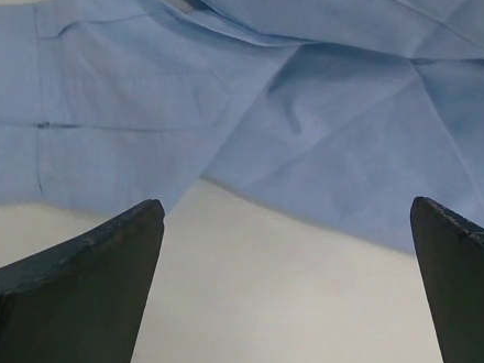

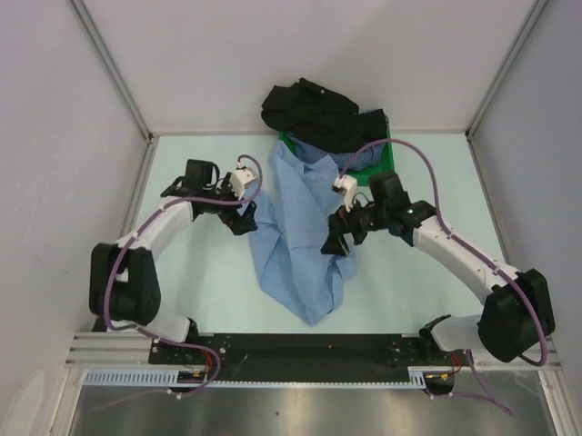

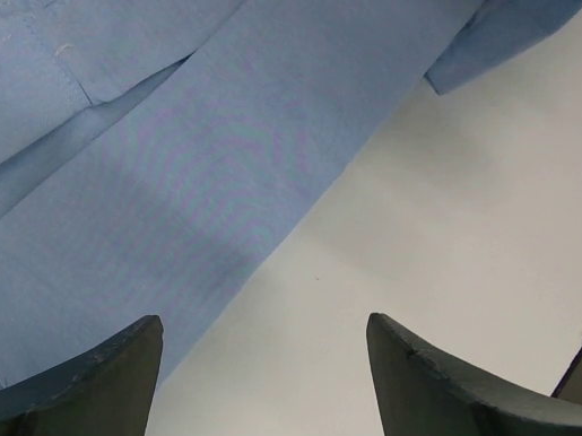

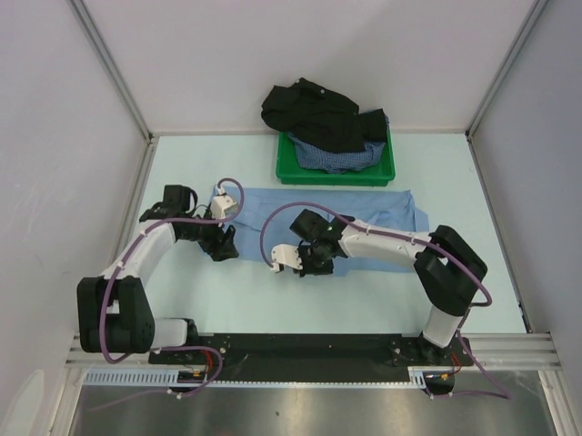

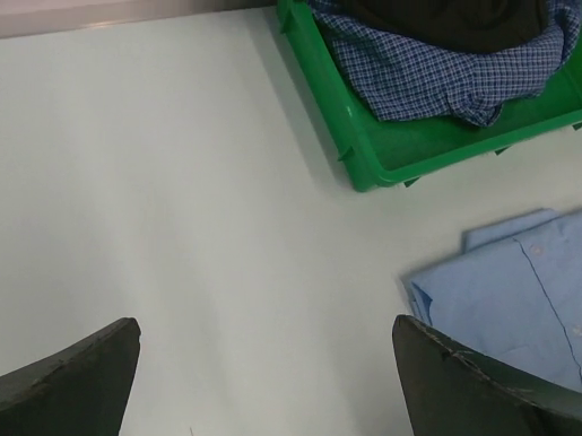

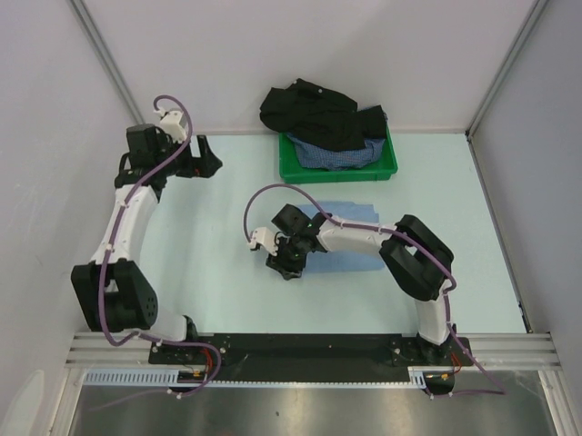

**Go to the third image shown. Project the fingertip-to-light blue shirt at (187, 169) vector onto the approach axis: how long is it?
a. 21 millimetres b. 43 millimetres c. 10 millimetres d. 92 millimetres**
d.

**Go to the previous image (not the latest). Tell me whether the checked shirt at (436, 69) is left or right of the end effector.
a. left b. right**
b.

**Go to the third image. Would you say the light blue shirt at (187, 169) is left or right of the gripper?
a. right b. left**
b.

